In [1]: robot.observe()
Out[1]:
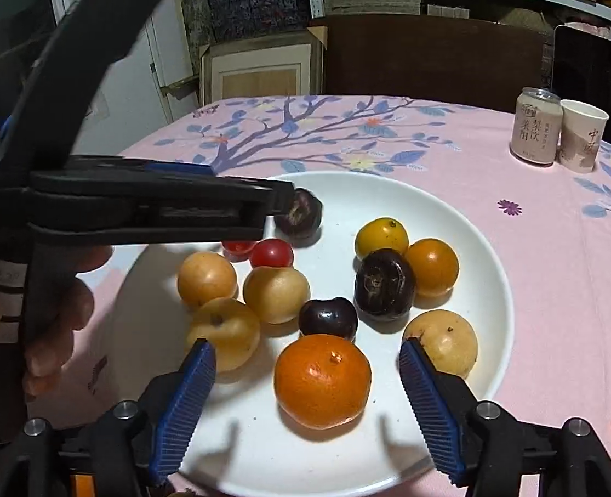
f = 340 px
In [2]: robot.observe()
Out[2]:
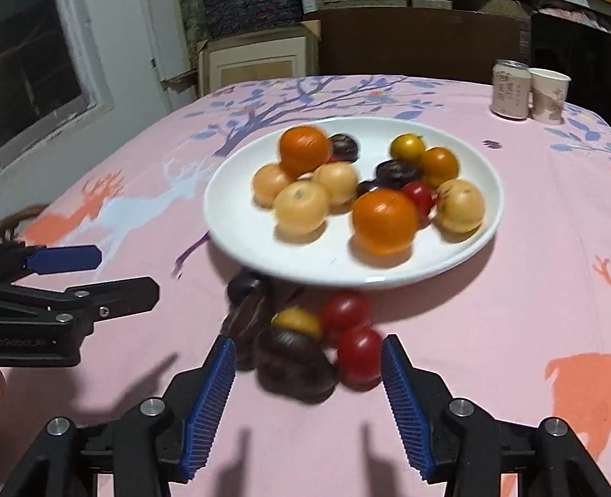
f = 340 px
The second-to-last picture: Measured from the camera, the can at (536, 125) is 0.318m away.
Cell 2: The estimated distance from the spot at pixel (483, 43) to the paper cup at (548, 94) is 0.862m.
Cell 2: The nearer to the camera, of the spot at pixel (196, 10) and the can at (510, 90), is the can at (510, 90).
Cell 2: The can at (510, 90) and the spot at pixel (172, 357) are 0.548m apart.
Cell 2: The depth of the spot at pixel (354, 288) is 0.188m.
